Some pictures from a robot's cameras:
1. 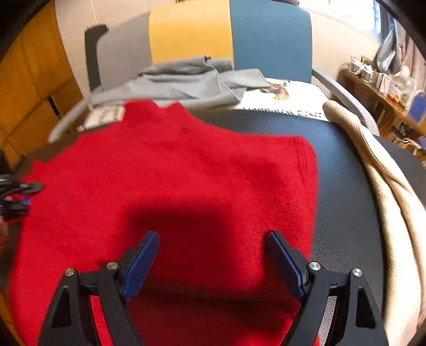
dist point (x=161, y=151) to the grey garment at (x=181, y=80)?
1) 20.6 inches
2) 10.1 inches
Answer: 1
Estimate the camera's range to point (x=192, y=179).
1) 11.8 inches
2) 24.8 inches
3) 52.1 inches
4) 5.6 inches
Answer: 4
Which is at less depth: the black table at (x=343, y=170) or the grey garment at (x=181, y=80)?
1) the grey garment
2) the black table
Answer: 2
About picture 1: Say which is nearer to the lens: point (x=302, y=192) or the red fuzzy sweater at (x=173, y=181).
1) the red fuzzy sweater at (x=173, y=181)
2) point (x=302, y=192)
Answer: 2
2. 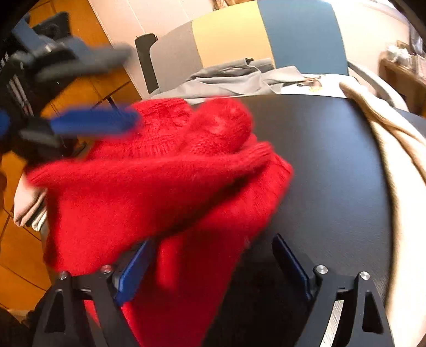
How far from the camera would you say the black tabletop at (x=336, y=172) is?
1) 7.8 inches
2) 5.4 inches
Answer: 2
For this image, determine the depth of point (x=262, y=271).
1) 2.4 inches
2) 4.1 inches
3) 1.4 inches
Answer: 2
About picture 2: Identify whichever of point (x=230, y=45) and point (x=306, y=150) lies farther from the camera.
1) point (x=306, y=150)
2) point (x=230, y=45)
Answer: 2
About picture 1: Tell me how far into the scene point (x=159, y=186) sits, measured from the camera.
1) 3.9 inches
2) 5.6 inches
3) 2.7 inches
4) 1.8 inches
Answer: 2
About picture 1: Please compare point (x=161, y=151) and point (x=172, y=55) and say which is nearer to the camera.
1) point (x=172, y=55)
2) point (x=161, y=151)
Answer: 2
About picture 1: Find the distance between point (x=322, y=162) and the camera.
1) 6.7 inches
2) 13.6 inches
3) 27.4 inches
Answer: 1
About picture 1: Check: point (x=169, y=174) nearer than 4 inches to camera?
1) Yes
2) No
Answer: 2
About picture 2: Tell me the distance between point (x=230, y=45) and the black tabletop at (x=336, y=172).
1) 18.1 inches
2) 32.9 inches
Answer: 2
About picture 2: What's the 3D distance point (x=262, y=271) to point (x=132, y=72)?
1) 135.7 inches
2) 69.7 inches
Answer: 2
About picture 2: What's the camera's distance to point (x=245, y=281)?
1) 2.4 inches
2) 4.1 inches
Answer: 2
